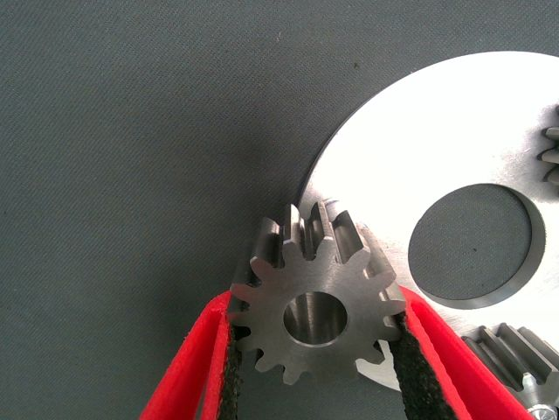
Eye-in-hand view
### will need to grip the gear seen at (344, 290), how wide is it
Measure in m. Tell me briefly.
0.036 m, roughly.

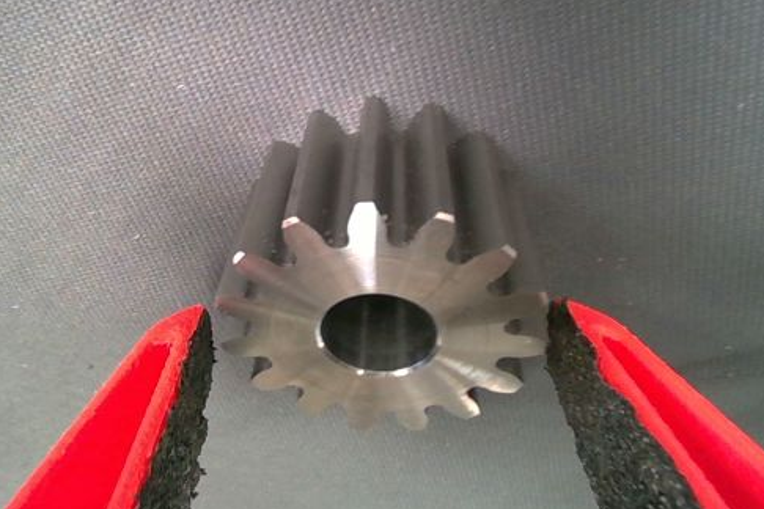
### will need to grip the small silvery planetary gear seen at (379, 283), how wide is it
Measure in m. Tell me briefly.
0.043 m, roughly.

